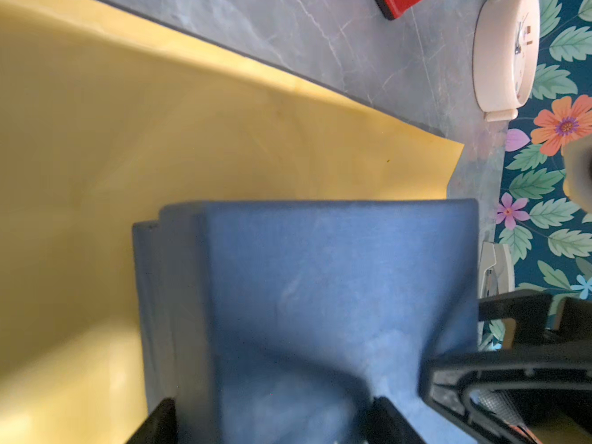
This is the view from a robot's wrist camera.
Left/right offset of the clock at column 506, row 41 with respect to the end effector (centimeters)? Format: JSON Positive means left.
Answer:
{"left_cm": -26}
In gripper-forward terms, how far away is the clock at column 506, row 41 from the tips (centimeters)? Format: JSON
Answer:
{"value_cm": 32}
